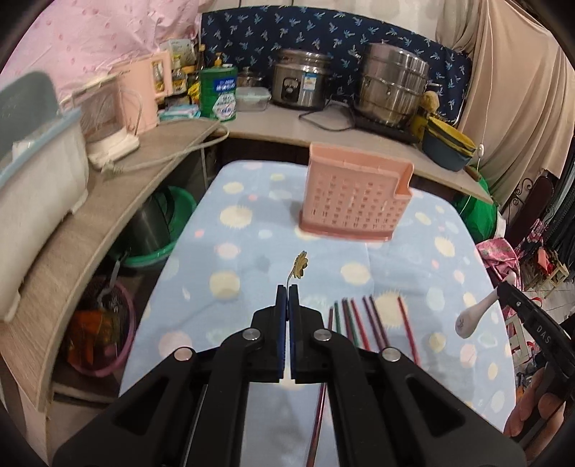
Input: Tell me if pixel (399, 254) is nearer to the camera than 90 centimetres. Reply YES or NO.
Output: YES.
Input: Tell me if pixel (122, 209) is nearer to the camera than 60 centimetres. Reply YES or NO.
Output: YES.
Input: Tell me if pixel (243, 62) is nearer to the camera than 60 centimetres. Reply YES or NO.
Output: NO.
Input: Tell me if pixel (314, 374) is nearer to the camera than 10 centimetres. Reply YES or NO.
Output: YES.
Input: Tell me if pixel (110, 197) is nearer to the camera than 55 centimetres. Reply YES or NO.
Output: YES.
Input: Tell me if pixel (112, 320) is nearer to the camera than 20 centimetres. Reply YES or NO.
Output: NO.
